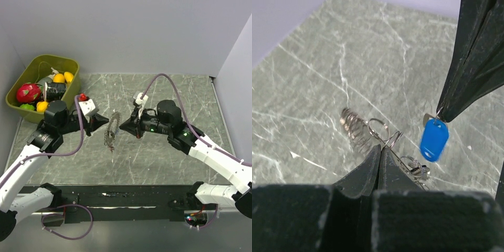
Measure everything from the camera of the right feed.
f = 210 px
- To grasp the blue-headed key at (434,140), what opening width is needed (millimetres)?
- 21 millimetres
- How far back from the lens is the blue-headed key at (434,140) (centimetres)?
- 16.8 centimetres
